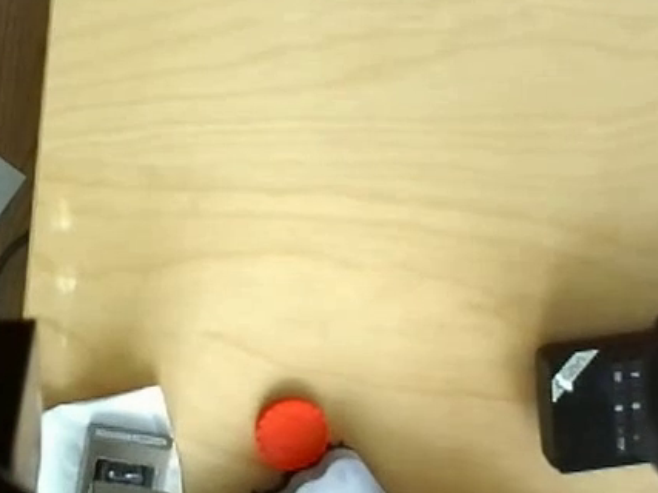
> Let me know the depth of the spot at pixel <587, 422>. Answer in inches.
Approx. 19.5 inches
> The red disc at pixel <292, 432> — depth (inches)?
Approx. 19.5 inches
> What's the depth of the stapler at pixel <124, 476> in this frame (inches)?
Approx. 18.7 inches
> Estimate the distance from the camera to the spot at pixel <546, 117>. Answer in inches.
Approx. 19.4 inches
